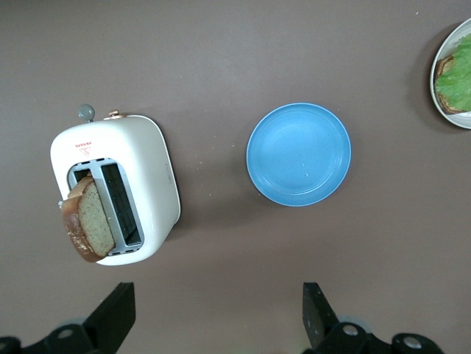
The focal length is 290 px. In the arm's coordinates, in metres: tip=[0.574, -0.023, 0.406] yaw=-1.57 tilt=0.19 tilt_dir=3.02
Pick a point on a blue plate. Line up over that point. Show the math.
Blue plate: pixel (298, 147)
Spot straight below the gripper: (237, 153)
Gap right in the image ≈ 0.118 m
Gap up in the image ≈ 0.010 m
Image right, in the arm's axes = (cos(yaw), sin(yaw)) = (cos(-1.57), sin(-1.57)) = (0.001, -1.000)
Image up, in the arm's axes = (-sin(yaw), cos(yaw)) = (1.000, 0.001)
Move = gap right × image right + gap up × image up = 0.118 × (0.001, -1.000) + 0.010 × (1.000, 0.001) = (0.010, -0.118) m
Target = tip + move = (0.574, -0.023) + (0.010, -0.118) = (0.584, -0.141) m
Distance to move = √(0.010² + (-0.118)²) = 0.118 m
Lined up already (within 0.02 m)? 0.118 ≥ 0.02, so no
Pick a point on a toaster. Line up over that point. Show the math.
Toaster: pixel (121, 147)
Spot straight below the gripper: (237, 153)
Gap right in the image ≈ -0.158 m
Gap up in the image ≈ 0.041 m
Image right, in the arm's axes = (cos(yaw), sin(yaw)) = (cos(-1.57), sin(-1.57)) = (0.001, -1.000)
Image up, in the arm's axes = (-sin(yaw), cos(yaw)) = (1.000, 0.001)
Move = gap right × image right + gap up × image up = -0.158 × (0.001, -1.000) + 0.041 × (1.000, 0.001) = (0.041, 0.158) m
Target = tip + move = (0.574, -0.023) + (0.041, 0.158) = (0.615, 0.135) m
Distance to move = √(0.041² + 0.158²) = 0.163 m
Lined up already (within 0.02 m)? 0.163 ≥ 0.02, so no
